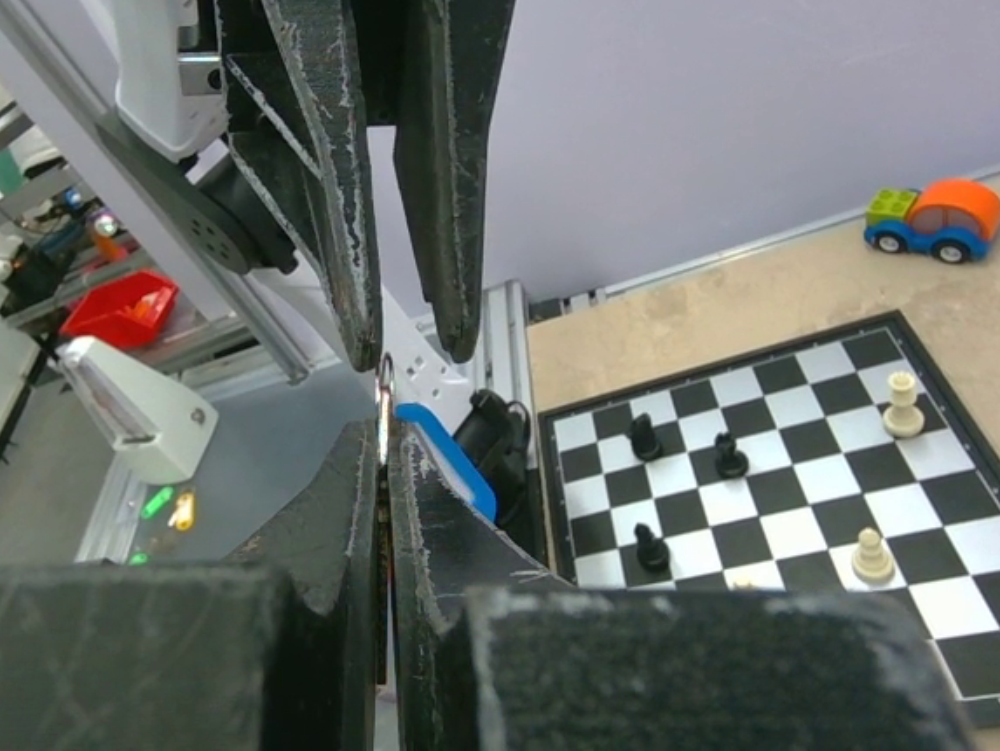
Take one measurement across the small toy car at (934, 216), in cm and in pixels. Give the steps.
Actual span ≈ 6.2 cm
Endpoints: (929, 252), (941, 180)
Span in the image = √((941 − 929)² + (252 − 180)²) = 73 px
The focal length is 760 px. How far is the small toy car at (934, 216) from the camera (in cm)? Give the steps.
Depth = focal length × actual span / span in the image = 760 × 6.2 / 73 = 64.5 cm
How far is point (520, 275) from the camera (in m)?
0.904
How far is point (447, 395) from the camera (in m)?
0.576
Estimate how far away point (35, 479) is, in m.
2.598
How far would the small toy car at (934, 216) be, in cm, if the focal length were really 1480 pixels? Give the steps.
Depth = focal length × actual span / span in the image = 1480 × 6.2 / 73 = 125.7 cm
